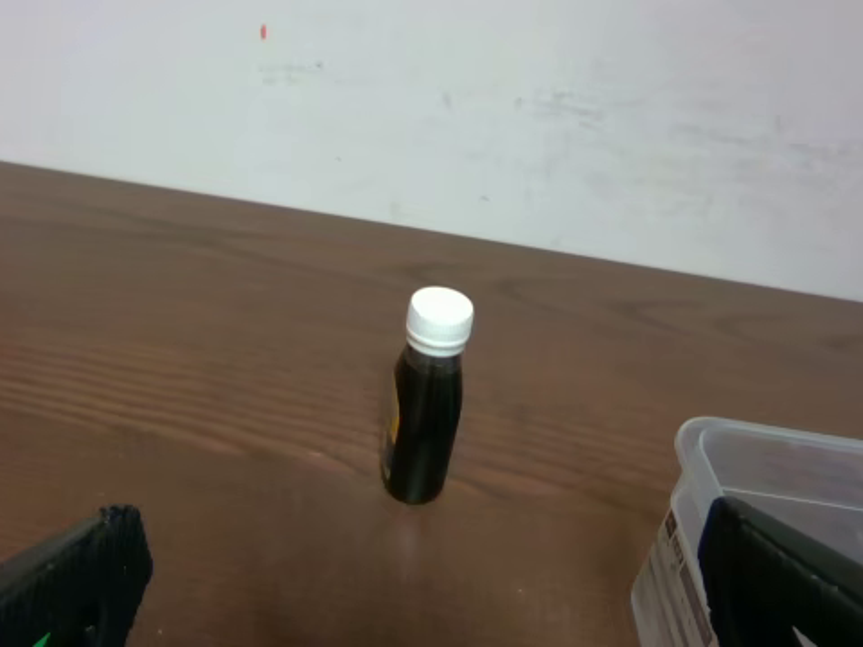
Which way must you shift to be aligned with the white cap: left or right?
Right.
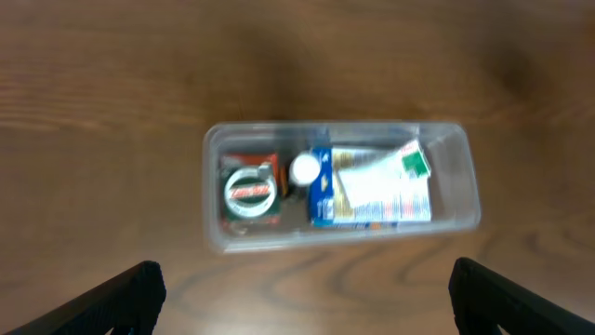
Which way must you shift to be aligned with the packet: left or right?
Right.
